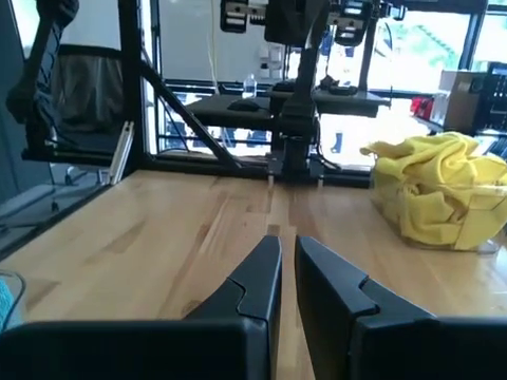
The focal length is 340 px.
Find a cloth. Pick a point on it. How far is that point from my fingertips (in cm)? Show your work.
Where the fingertips would meet: pixel (292, 249), depth ≈ 10.9 cm
Cloth: pixel (450, 193), depth ≈ 48.2 cm
Forward = object depth - fingertip depth = 48.2 - 10.9 = 37.3 cm
Right of the fingertips ≈ 26.0 cm
Down from the fingertips ≈ -1.4 cm
Distance = sqrt(forward^2 + right^2 + down^2) = sqrt(37.3^2 + 26.0^2 + (-1.4)^2) = 45.5 cm
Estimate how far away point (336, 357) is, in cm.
6.9
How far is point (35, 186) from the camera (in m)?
2.797
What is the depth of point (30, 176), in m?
2.734
